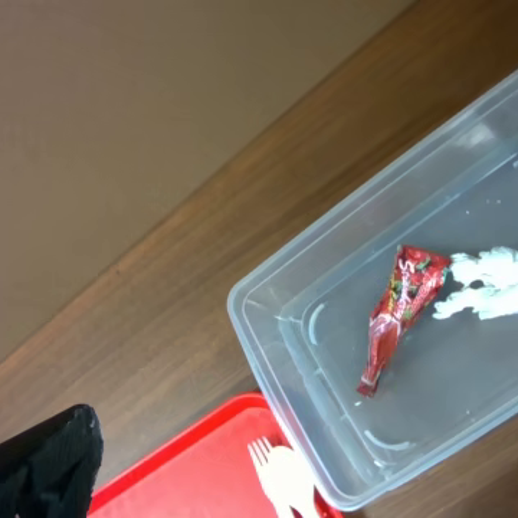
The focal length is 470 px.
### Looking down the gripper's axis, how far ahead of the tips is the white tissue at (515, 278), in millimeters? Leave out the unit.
254

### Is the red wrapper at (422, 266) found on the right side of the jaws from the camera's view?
yes

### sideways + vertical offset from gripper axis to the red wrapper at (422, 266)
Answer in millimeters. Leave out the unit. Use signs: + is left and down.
[-83, 104]

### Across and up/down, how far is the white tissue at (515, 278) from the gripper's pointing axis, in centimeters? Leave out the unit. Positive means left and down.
[-14.8, 9.5]

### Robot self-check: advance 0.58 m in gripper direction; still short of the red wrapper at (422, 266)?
no

